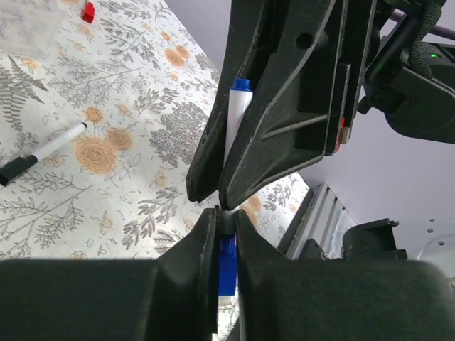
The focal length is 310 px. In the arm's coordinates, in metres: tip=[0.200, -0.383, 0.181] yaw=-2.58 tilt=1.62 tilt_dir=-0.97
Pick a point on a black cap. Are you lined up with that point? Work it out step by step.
Black cap: pixel (15, 168)
Where the gripper would land if it went straight down: (226, 212)
Offset right in the image: about -0.094 m
Offset up in the image: about 0.084 m
Image right, in the arm's axes = (cos(yaw), sin(yaw)) = (cos(-2.58), sin(-2.58)) = (-0.846, -0.533)
Image up, in the arm's axes = (-sin(yaw), cos(yaw)) = (0.533, -0.846)
Move = offset right * image right + offset up * image up = -0.094 * (-0.846, -0.533) + 0.084 * (0.533, -0.846) = (0.124, -0.021) m
Target = tip + move = (0.200, -0.383) + (0.124, -0.021) = (0.324, -0.404) m
Length of the move = sqrt(0.124^2 + (-0.021)^2) = 0.126 m
Lined up (within 0.02 m)? 0.126 >= 0.02, so no
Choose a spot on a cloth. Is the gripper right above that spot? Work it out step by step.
Cloth: pixel (124, 76)
Where the gripper would land if it went straight down: (226, 212)
Offset right in the image: about -0.049 m
Offset up in the image: about 0.293 m
Image right, in the arm's axes = (cos(yaw), sin(yaw)) = (cos(-2.58), sin(-2.58)) = (-0.846, -0.533)
Image up, in the arm's axes = (-sin(yaw), cos(yaw)) = (0.533, -0.846)
Move = offset right * image right + offset up * image up = -0.049 * (-0.846, -0.533) + 0.293 * (0.533, -0.846) = (0.198, -0.222) m
Target = tip + move = (0.200, -0.383) + (0.198, -0.222) = (0.398, -0.605) m
Length of the move = sqrt(0.198^2 + (-0.222)^2) = 0.297 m
Lined up (within 0.02 m)? 0.297 >= 0.02, so no
